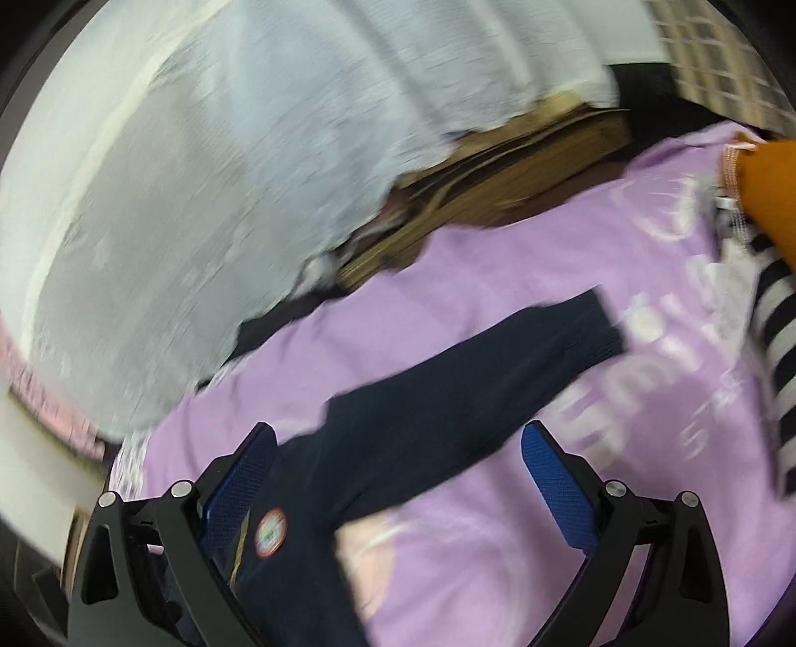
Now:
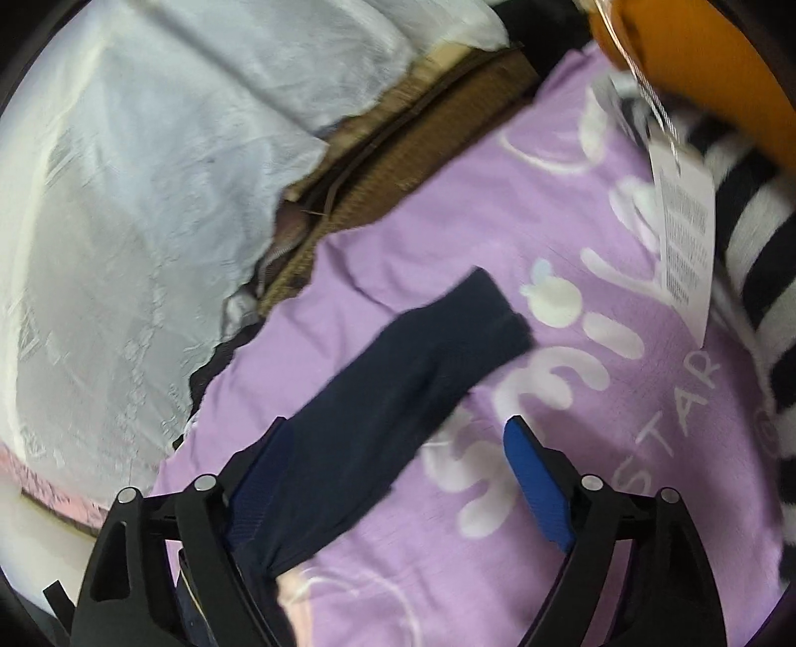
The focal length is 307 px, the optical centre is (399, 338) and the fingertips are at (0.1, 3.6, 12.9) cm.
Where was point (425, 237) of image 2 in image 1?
[551, 252]
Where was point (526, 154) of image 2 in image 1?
[633, 213]
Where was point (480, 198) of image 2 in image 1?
[598, 235]
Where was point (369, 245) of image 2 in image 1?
[496, 245]
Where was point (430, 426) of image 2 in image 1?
[548, 396]
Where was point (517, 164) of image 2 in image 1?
[626, 219]
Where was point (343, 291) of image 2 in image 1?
[469, 277]
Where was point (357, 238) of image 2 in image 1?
[482, 237]
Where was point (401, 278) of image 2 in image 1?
[530, 279]
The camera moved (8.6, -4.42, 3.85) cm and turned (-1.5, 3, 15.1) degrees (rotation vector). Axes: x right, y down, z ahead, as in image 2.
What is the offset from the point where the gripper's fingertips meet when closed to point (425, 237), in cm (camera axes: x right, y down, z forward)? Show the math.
Match in image 1: (551, 252)
Lens distortion: too large to triangulate
Depth: about 22.6 cm
Right of the camera: about 1.9 cm
Down from the camera: about -7.7 cm
From the fingertips = (right, down, depth) - fingertips = (1.9, -7.7, 22.6) - (0.1, 3.6, 12.9) = (1.8, -11.3, 9.7) cm
If I closed now, would that point be between the fingertips? no
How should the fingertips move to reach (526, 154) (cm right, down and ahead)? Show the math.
Match in image 1: (633, 213)
Lens distortion: too large to triangulate
Depth: about 18.6 cm
Right of the camera: about 9.5 cm
Down from the camera: about -13.9 cm
From the fingertips = (right, down, depth) - fingertips = (9.5, -13.9, 18.6) - (0.1, 3.6, 12.9) = (9.4, -17.5, 5.7) cm
If I closed now, would that point be between the fingertips? no
